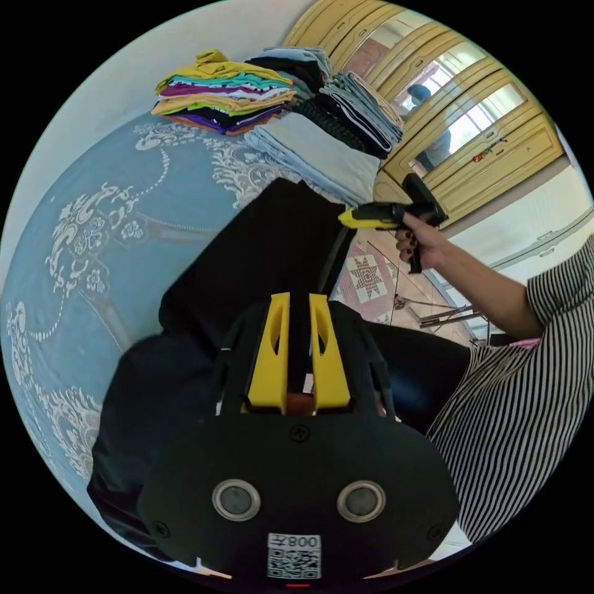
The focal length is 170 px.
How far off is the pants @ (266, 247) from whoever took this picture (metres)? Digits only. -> 0.286
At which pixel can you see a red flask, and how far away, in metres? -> Not in this picture.
